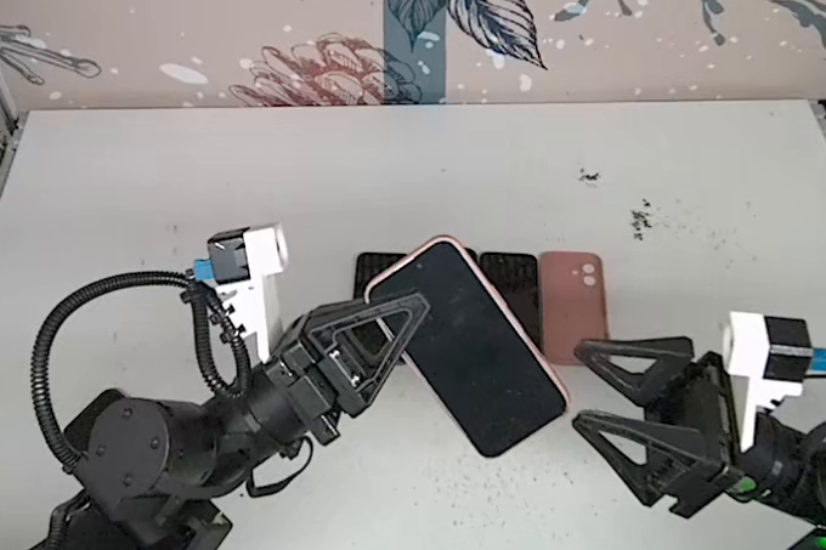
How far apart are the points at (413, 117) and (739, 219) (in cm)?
45.9
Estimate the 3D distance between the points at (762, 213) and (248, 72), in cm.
71.3
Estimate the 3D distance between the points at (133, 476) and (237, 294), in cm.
13.3
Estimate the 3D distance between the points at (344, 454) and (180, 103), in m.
0.60
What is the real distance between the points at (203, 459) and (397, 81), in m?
0.80
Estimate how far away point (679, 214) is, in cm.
113.5
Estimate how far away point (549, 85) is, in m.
1.27
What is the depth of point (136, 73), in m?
1.24
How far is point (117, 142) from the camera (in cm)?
124.1
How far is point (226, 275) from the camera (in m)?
0.58
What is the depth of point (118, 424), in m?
0.53
